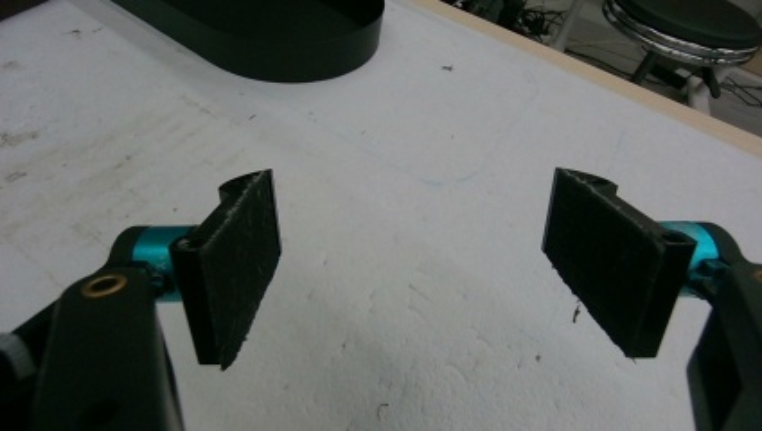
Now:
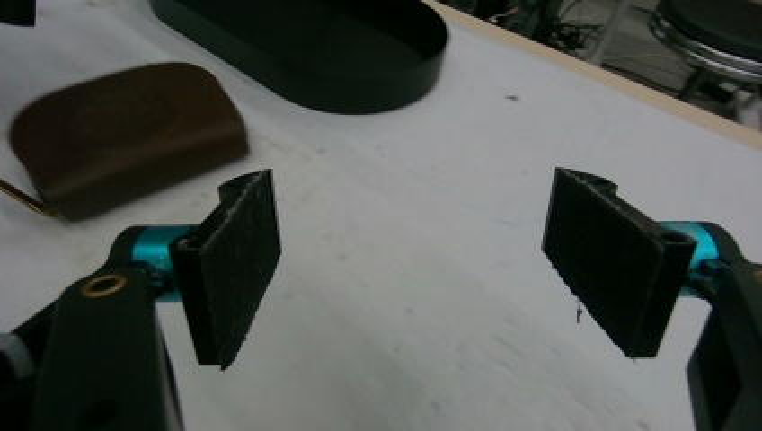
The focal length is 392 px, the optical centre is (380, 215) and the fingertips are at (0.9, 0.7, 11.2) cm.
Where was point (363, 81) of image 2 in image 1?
[294, 48]
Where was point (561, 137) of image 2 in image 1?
[491, 106]
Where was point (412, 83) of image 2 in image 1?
[346, 52]
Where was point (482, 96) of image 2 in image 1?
[418, 66]
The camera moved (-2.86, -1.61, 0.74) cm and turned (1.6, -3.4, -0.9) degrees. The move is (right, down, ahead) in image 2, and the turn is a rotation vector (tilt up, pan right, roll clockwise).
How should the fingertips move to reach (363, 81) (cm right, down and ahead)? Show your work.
In image 1: (294, 48)
Lens distortion: small
With the camera's turn undone = (294, 48) rotated by (-1.6, 3.4, 0.9) degrees = (321, 61)
Shift in x = 321 - 363 = -42 px
Pixels from centre = 321 - 380 = -59 px
Depth = (focal length * move right - pixels from centre * move ahead) / shift = (392 * (-2.86) - (-59) * 0.74) / (-42) = (-1121.12 - (-43.66)) / (-42) = -1077.46 / (-42) = 25.7 cm
Right of the camera = (x - centre x) * depth / focal length = (363 - 380) * 25.7 / 392 = -1.1 cm
Down from the camera = (y - centre y) * depth / focal length = (81 - 215) * 25.7 / 392 = -8.8 cm
From the fingertips = (right, down, depth) - fingertips = (-1.1, -8.8, 25.7) - (0.9, 0.7, 11.2) = (-2.0, -9.5, 14.5) cm
Between the fingers? no
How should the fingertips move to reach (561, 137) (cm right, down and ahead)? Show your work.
In image 1: (491, 106)
Lens distortion: small
With the camera's turn undone = (491, 106) rotated by (-1.6, 3.4, 0.9) degrees = (517, 118)
Shift in x = 517 - 561 = -44 px
Pixels from centre = 517 - 380 = 137 px
Depth = (focal length * move right - pixels from centre * move ahead) / shift = (392 * (-2.86) - 137 * 0.74) / (-44) = (-1121.12 - 101.38) / (-44) = -1222.5 / (-44) = 27.8 cm
Right of the camera = (x - centre x) * depth / focal length = (561 - 380) * 27.8 / 392 = 12.8 cm
Down from the camera = (y - centre y) * depth / focal length = (137 - 215) * 27.8 / 392 = -5.5 cm
From the fingertips = (right, down, depth) - fingertips = (12.8, -5.5, 27.8) - (0.9, 0.7, 11.2) = (11.9, -6.2, 16.6) cm
Between the fingers? no
